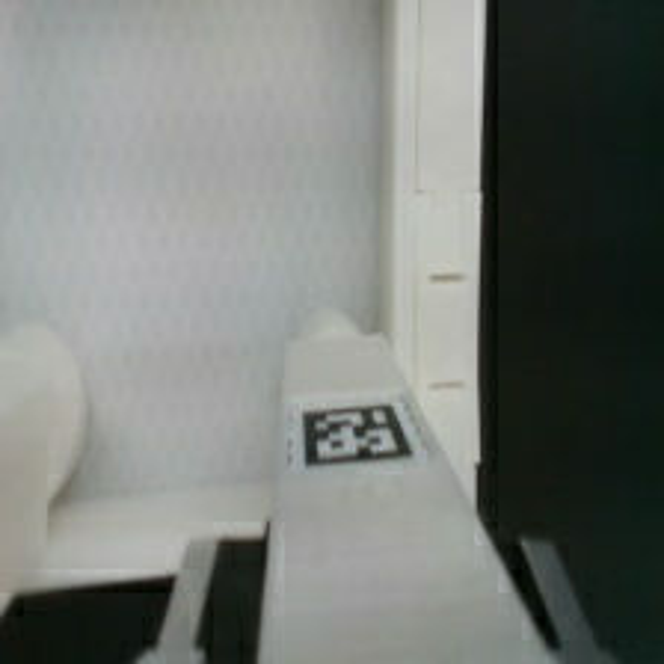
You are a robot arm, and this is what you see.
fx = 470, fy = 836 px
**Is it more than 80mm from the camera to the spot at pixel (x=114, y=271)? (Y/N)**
Y

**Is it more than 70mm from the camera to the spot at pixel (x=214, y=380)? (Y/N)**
Y

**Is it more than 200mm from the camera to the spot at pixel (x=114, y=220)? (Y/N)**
N

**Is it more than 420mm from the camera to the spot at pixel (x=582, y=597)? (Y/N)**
N

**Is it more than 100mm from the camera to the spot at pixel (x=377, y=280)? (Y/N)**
Y

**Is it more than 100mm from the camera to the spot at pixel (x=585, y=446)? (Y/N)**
Y

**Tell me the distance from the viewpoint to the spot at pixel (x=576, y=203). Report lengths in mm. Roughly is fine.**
About 179mm

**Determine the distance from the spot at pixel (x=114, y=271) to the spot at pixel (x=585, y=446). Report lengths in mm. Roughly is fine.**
About 182mm

